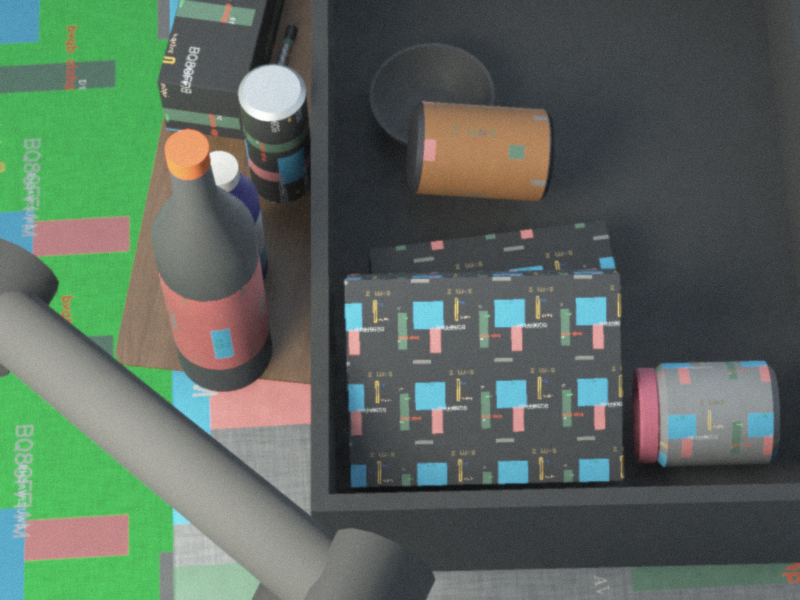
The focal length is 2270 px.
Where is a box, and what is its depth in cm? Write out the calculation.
Position in the image: (484, 377)
Endpoints: (347, 380), (621, 374)
Size in pixels = √((621 - 347)² + (380 - 374)²) = 274 px
True size ≈ 20.5 cm
Depth = focal length · true size / size in pixels = 2270 · 20.5 / 274 = 169.8 cm
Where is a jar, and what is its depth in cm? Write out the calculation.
Position in the image: (706, 414)
Endpoints: (632, 415), (779, 412)
Size in pixels = √((779 - 632)² + (415 - 412)²) = 147 px
True size ≈ 11.1 cm
Depth = focal length · true size / size in pixels = 2270 · 11.1 / 147 = 171.4 cm
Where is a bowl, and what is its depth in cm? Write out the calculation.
Position in the image: (426, 83)
Endpoints: (373, 111), (480, 62)
Size in pixels = √((480 - 373)² + (111 - 62)²) = 118 px
True size ≈ 9.9 cm
Depth = focal length · true size / size in pixels = 2270 · 9.9 / 118 = 190.4 cm
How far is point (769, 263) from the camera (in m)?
1.846
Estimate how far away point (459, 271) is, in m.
1.805
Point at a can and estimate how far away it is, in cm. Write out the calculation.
Position in the image: (480, 151)
Endpoints: (407, 146), (553, 156)
Size in pixels = √((553 - 407)² + (156 - 146)²) = 146 px
True size ≈ 11.9 cm
Depth = focal length · true size / size in pixels = 2270 · 11.9 / 146 = 185.0 cm
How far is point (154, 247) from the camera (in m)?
1.651
